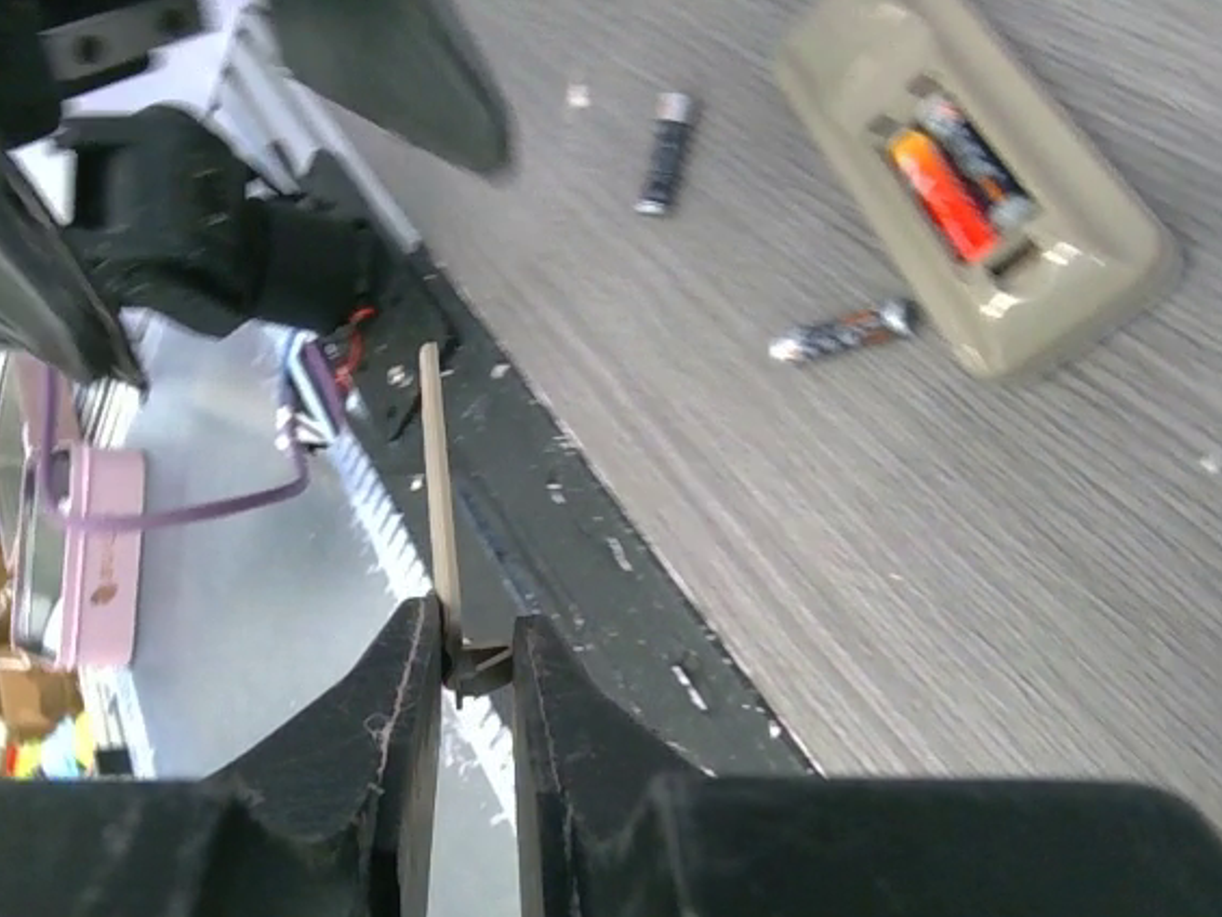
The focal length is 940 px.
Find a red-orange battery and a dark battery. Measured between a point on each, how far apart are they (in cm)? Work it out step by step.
Red-orange battery: pixel (913, 154), depth ~ 24.3 cm
Dark battery: pixel (654, 204), depth ~ 33.3 cm
Gap across the image ~ 5.5 cm
Depth gap = 33.3 - 24.3 = 9.0 cm
Total distance = sqrt(gap across the image**2 + depth gap**2) = sqrt(5.5**2 + 9.0**2) = 10.5 cm
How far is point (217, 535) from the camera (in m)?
0.646
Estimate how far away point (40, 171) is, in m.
0.400
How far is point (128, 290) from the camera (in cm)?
40.6
